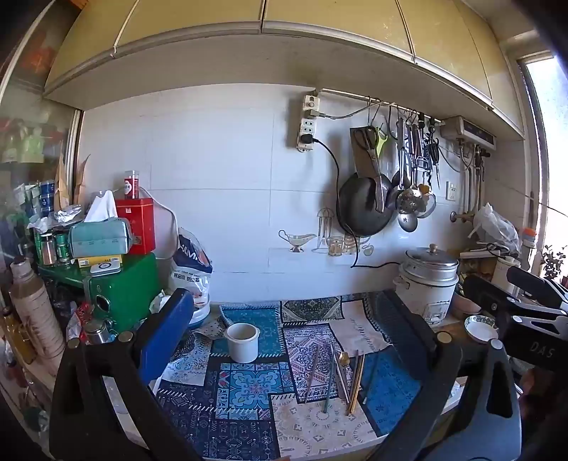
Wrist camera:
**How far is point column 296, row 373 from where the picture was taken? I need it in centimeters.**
Around 50.2 centimeters.

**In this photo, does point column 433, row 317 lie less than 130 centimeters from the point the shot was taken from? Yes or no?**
yes

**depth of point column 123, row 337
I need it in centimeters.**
6.6 centimeters from the camera.

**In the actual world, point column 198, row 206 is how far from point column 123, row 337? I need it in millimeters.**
Straight line: 697 millimeters.

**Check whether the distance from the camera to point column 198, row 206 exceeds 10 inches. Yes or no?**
yes

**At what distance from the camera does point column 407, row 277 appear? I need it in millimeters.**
Somewhere near 685 millimeters.

